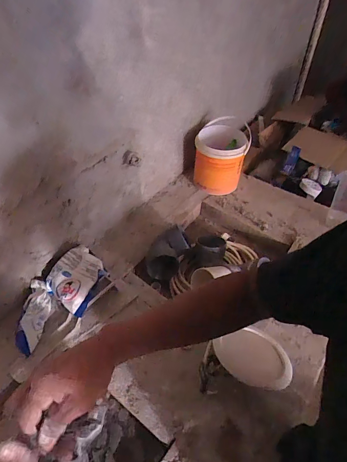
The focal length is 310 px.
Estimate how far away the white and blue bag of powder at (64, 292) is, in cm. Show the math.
Edge pixels: (15, 343), (105, 269)
Actual span ~ 25.3 cm
Span in the image = sqrt((105 - 15)**2 + (343 - 269)**2) = 117 px
Depth = focal length * actual span / span in the image = 310 * 25.3 / 117 = 67.0 cm
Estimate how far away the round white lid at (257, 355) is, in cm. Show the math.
Edge pixels: (218, 338), (285, 388)
Actual span ~ 16.0 cm
Span in the image = sqrt((285 - 218)**2 + (388 - 338)**2) = 84 px
Depth = focal length * actual span / span in the image = 310 * 16.0 / 84 = 59.0 cm
